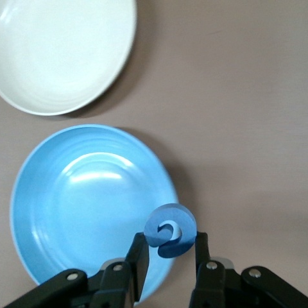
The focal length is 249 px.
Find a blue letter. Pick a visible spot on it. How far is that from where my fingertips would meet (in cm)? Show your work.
Where the fingertips would meet: at (171, 245), depth ≈ 16.4 cm
Blue letter: at (171, 231), depth ≈ 14.5 cm
Forward = object depth - fingertip depth = 14.5 - 16.4 = -1.9 cm
Right of the fingertips ≈ 0.1 cm
Down from the fingertips ≈ -1.5 cm
Total distance = sqrt(forward^2 + right^2 + down^2) = sqrt((-1.9)^2 + 0.1^2 + (-1.5)^2) = 2.4 cm
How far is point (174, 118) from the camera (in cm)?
27.1
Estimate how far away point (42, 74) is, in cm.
30.2
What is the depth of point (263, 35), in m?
0.252
